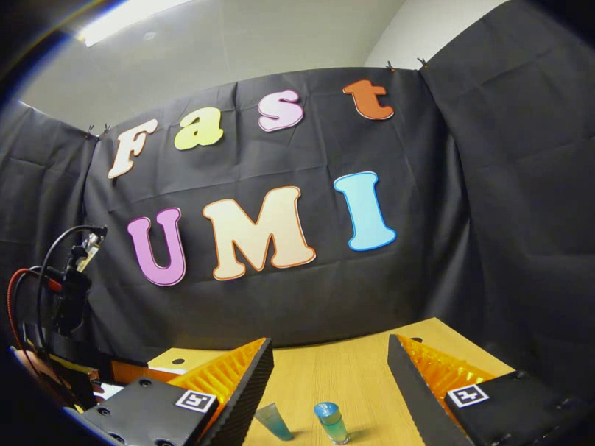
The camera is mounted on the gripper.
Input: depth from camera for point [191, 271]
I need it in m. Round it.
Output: 0.91 meters
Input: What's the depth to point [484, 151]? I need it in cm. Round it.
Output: 68 centimeters
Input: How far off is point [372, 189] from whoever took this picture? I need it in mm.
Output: 890 millimeters
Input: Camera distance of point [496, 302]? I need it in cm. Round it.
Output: 63 centimeters
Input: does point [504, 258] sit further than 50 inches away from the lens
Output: no
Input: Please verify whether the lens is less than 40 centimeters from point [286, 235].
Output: no
